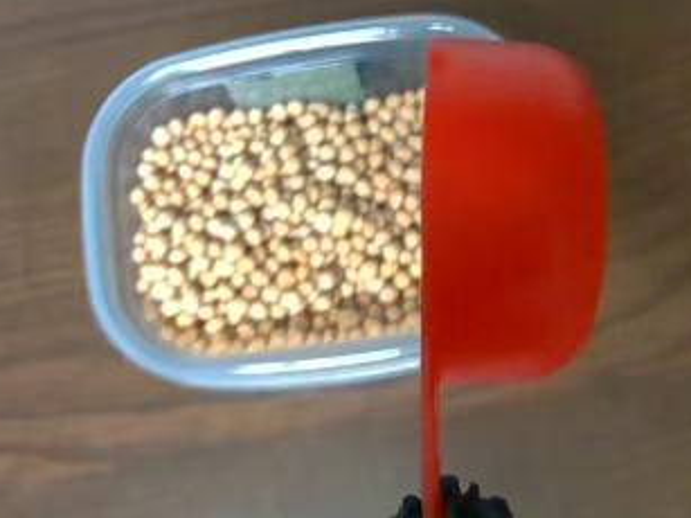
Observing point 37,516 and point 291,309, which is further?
point 37,516

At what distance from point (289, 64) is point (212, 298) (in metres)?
0.087

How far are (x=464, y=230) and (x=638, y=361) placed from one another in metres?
0.220

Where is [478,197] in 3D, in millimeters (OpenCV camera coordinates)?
(18, -8, 99)

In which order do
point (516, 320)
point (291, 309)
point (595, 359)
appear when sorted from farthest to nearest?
point (595, 359)
point (291, 309)
point (516, 320)

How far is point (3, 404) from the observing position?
0.331 metres

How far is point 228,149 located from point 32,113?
0.132 meters

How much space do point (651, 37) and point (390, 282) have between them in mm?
168

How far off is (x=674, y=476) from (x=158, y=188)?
22.7 cm

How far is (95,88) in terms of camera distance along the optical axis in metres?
0.355

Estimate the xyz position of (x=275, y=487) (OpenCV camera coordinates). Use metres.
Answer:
(-0.028, 0.095, 0.302)

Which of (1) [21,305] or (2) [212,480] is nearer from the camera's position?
(2) [212,480]

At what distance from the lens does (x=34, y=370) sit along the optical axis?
0.332m

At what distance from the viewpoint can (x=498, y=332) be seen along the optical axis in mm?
101

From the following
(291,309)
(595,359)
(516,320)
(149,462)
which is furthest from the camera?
(149,462)

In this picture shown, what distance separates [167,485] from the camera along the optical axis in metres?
0.311

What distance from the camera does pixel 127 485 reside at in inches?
12.35

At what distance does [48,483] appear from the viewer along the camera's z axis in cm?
32.0

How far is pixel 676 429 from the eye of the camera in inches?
10.96

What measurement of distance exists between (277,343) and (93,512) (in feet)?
0.426

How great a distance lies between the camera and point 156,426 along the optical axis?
12.47 inches

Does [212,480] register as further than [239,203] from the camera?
Yes

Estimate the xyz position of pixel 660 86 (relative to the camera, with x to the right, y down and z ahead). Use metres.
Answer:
(0.137, -0.075, 0.310)
